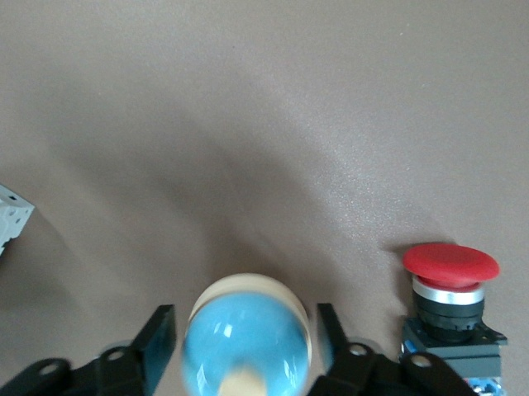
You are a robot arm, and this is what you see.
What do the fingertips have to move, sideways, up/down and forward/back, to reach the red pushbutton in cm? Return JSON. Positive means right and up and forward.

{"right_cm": 8.9, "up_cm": 3.4, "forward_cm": -2.5}

